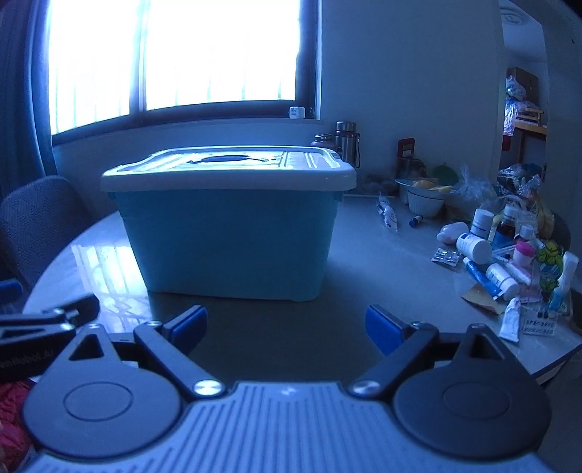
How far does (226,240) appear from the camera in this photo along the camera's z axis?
31.1 centimetres

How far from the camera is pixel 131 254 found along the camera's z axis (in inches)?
17.73

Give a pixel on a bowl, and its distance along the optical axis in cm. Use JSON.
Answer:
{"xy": [426, 202], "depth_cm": 66.8}

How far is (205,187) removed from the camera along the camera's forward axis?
0.27m

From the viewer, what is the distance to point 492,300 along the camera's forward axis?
34.2 cm

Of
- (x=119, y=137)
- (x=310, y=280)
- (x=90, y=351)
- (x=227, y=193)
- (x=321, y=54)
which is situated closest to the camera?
(x=90, y=351)

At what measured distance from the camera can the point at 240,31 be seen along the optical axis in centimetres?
84.4

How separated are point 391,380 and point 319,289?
1.020 feet

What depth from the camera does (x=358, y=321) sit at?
1.100 ft

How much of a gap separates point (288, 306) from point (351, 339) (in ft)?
0.32

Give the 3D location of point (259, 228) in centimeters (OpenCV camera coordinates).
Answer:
(-3.2, -1.9, 30.3)

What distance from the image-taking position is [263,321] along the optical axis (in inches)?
13.07

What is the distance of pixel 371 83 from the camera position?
0.79 metres

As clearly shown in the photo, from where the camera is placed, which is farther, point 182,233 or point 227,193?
point 182,233

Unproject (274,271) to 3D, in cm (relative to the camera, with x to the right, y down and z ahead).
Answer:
(-1.7, 3.3, 33.7)

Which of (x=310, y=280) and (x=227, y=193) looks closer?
(x=227, y=193)

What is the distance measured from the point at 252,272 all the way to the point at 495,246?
0.50 metres

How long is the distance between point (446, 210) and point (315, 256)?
0.55m
